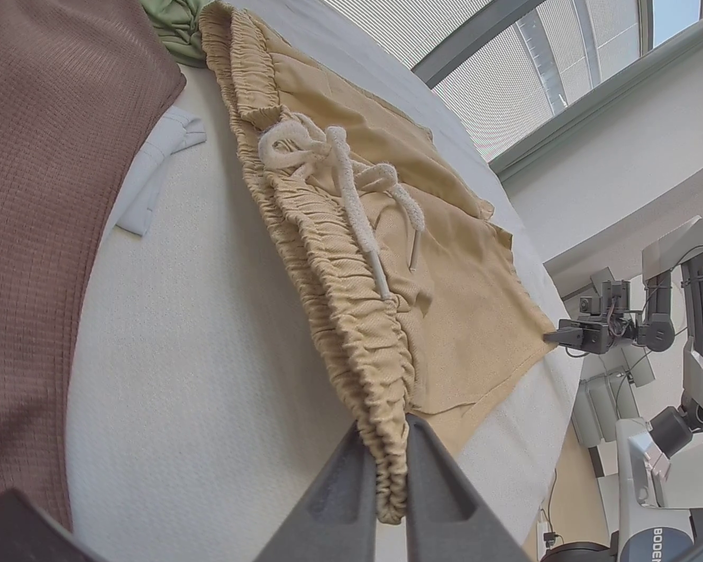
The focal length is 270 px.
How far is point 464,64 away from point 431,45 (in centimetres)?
20.6

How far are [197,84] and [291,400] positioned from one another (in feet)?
0.716

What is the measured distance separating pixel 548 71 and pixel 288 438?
2117mm

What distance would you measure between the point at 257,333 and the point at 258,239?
0.053m

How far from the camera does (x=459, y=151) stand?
2.366 ft

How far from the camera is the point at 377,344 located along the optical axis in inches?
3.23

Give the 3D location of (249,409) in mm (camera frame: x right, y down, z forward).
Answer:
(-42, 52, 104)

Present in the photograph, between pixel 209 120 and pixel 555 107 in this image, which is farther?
pixel 555 107

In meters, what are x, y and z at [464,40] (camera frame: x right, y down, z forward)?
(0.533, -1.223, 1.020)

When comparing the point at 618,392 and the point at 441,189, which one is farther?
the point at 618,392

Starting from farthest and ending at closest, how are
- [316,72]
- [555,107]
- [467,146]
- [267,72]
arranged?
[555,107], [467,146], [316,72], [267,72]

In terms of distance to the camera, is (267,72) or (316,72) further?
(316,72)

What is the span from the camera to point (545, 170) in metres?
1.668

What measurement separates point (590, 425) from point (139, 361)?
2.805m

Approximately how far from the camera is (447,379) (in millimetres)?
180

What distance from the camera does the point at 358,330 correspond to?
8.2cm

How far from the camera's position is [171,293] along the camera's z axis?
105mm

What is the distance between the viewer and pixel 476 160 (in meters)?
0.913

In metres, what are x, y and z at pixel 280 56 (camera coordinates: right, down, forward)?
(-0.054, -0.154, 0.154)

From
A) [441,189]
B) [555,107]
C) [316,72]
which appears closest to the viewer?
[316,72]

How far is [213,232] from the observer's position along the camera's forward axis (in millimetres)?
131

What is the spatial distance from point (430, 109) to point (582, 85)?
1591 mm

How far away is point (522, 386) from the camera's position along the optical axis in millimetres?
283
